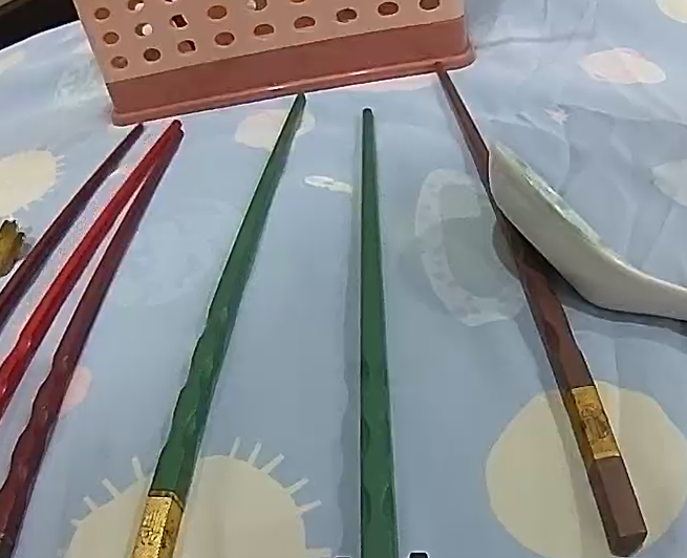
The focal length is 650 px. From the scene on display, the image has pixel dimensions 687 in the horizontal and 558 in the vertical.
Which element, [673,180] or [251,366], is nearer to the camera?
[251,366]

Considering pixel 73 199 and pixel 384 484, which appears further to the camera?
pixel 73 199

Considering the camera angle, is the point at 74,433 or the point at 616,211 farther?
the point at 616,211

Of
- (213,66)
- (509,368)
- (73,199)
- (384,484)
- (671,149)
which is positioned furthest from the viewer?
(213,66)

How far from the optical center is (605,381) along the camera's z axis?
0.478ft

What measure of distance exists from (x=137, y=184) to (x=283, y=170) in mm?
65

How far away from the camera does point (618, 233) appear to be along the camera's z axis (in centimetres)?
18.6

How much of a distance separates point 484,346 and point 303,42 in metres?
0.19

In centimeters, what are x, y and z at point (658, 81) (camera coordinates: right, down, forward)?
(13.9, -9.7, 26.3)

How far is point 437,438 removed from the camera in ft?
0.47

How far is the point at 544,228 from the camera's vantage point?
16.3cm

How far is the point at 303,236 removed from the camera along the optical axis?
0.684 ft

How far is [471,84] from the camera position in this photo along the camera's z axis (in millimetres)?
275

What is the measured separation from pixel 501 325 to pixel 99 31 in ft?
0.81

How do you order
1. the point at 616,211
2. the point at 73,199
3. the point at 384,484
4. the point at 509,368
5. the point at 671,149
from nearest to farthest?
the point at 384,484 < the point at 509,368 < the point at 616,211 < the point at 671,149 < the point at 73,199

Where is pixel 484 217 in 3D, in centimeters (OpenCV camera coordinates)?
(4.3, -2.0, 20.1)

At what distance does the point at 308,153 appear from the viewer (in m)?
0.25

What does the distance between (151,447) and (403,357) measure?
67mm

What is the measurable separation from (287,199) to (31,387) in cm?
10.5

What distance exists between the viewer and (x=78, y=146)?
31.0 centimetres

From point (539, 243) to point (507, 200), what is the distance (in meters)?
0.01

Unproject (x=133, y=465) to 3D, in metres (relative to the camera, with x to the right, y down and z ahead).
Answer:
(-0.053, 0.044, 0.151)

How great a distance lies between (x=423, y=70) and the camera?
0.963ft
